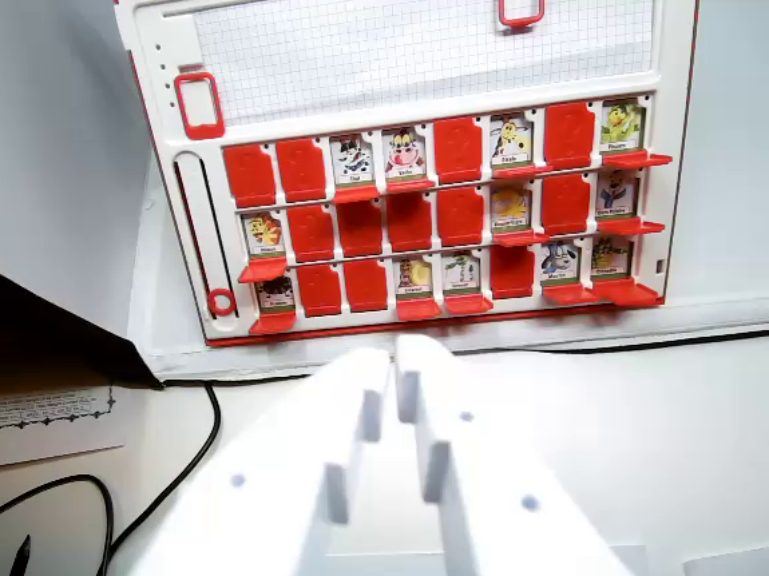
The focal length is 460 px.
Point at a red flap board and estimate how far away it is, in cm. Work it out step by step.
Pixel: (248, 163)
Edges: (245, 146), (255, 206)
Apparent span = √((255 - 245)² + (206 - 146)²) = 61 px
Physical span ≈ 3.6 cm
Depth = focal length × physical span / apparent span = 460 × 3.6 / 61 = 27.1 cm
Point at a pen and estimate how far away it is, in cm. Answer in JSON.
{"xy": [22, 560], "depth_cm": 28.6}
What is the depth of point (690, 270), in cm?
32.2
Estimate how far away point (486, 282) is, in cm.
30.8
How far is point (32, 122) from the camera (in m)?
0.259
